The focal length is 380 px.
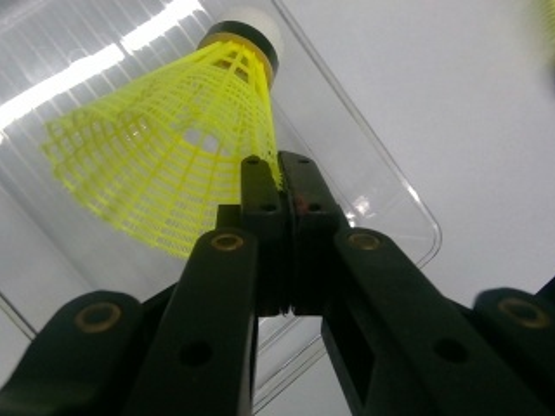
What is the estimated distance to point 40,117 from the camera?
19.7 centimetres

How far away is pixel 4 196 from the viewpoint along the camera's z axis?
0.194 meters

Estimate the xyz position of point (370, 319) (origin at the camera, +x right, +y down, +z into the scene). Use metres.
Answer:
(0.015, 0.019, 0.063)

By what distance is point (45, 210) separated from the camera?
0.200 meters

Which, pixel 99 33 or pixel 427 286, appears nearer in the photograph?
pixel 427 286

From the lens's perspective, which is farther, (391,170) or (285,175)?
(391,170)

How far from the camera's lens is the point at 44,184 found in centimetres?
19.9

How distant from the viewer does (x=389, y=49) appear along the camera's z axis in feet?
0.807

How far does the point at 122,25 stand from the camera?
206 millimetres

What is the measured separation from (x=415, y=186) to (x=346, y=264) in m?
0.197

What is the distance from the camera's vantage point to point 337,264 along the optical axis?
0.256 ft

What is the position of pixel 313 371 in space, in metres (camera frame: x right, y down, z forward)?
(0.022, 0.104, 0.240)

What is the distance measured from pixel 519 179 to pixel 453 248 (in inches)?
2.75

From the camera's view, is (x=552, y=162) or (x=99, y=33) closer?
(x=99, y=33)

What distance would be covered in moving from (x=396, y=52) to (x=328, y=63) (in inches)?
1.86

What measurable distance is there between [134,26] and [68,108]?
0.059 metres

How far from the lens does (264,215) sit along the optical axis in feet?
0.281

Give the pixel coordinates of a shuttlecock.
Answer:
(174,165)
